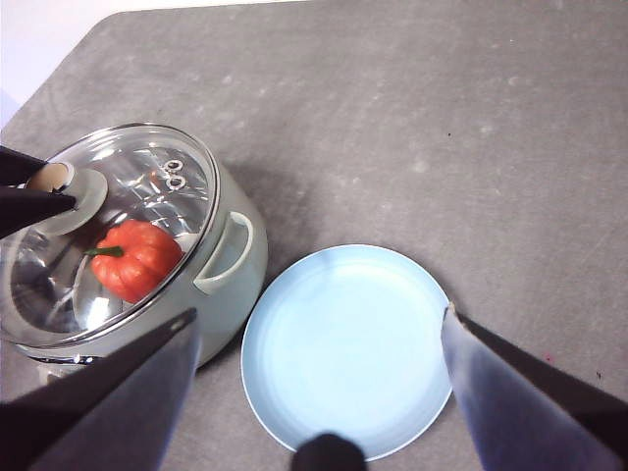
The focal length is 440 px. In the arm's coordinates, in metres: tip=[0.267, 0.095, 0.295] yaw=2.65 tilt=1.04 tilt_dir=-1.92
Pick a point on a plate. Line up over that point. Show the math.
Plate: at (343, 343)
Going straight down, the gripper lands: below the image
Offset right in the image ≈ -0.040 m
Offset up in the image ≈ 0.110 m
Image right, in the arm's axes = (cos(yaw), sin(yaw)) = (cos(2.65), sin(2.65)) = (-0.882, 0.472)
Image up, in the arm's axes = (-sin(yaw), cos(yaw)) = (-0.472, -0.882)
Move = offset right · image right + offset up · image up = -0.040 · (-0.882, 0.472) + 0.110 · (-0.472, -0.882) = (-0.017, -0.116) m
Goal = tip + move = (0.267, 0.095) + (-0.017, -0.116) = (0.250, -0.021) m
Length of the move = √((-0.017)² + (-0.116)²) = 0.117 m
Lined up to begin with (within 0.02 m)? 0.117 ≥ 0.02, so no
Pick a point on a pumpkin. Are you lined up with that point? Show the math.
Pumpkin: at (135, 257)
Going straight down, the gripper lands: below the image
Offset right in the image ≈ -0.215 m
Offset up in the image ≈ 0.168 m
Image right, in the arm's axes = (cos(yaw), sin(yaw)) = (cos(2.65), sin(2.65)) = (-0.882, 0.472)
Image up, in the arm's axes = (-sin(yaw), cos(yaw)) = (-0.472, -0.882)
Move = offset right · image right + offset up · image up = -0.215 · (-0.882, 0.472) + 0.168 · (-0.472, -0.882) = (0.110, -0.250) m
Goal = tip + move = (0.267, 0.095) + (0.110, -0.250) = (0.377, -0.155) m
Length of the move = √(0.110² + (-0.250)²) = 0.273 m
Lined up (within 0.02 m)? 0.273 ≥ 0.02, so no
